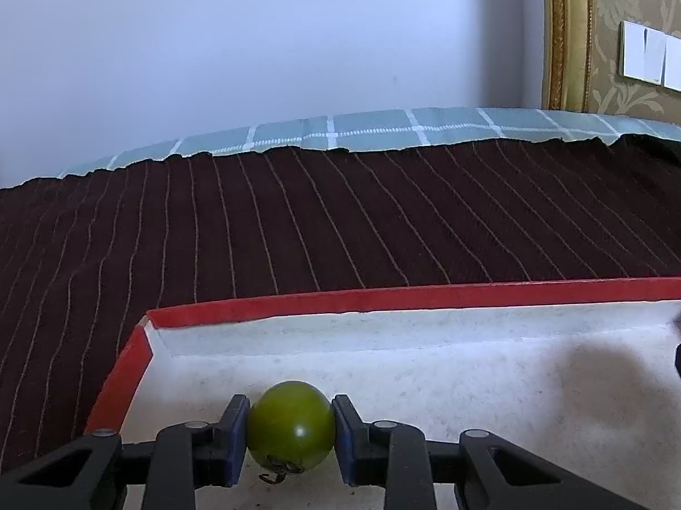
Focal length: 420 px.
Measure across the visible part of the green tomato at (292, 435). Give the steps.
True size ~ 3.0 cm
Endpoints: (271, 387), (308, 470)
Size in pixels = sqrt((308 - 271)**2 + (470 - 387)**2) = 91 px
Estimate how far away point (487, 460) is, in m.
0.08
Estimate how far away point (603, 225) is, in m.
0.24
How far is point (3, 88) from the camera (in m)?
0.68
